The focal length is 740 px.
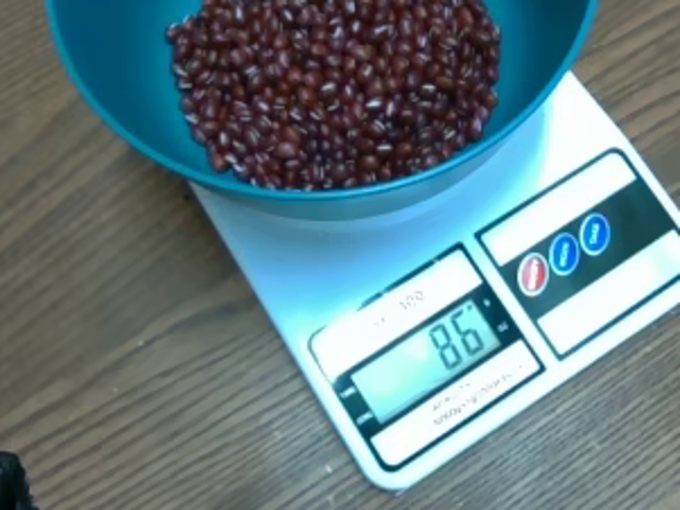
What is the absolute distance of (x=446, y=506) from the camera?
0.263m

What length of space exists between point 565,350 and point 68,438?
0.187 meters

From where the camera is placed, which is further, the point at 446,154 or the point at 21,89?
the point at 21,89

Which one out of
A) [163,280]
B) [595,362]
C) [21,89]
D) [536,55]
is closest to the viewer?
[536,55]

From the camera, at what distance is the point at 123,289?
0.299 metres

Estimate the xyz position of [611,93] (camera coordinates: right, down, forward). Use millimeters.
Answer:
(117, -70, 308)

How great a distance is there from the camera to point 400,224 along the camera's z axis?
0.901 feet

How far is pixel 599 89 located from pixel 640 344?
11.2 cm

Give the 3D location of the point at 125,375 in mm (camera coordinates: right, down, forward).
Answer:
(-81, 46, 288)

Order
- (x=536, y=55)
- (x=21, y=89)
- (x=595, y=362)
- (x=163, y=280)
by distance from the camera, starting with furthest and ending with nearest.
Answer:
(x=21, y=89)
(x=163, y=280)
(x=595, y=362)
(x=536, y=55)

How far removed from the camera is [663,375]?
270mm

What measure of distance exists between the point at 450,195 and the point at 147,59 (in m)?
0.121

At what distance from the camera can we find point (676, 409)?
0.266 m

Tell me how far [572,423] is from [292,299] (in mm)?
113

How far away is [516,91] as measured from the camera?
0.254 meters

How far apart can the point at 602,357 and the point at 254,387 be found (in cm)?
13.2

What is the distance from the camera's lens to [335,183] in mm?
254

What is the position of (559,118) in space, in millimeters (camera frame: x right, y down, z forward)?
(86, -54, 282)

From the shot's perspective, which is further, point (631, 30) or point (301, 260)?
point (631, 30)

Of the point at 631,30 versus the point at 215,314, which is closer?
the point at 215,314

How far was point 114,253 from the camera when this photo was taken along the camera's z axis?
0.997 feet

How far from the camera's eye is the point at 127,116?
233 millimetres

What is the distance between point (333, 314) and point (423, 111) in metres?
0.080
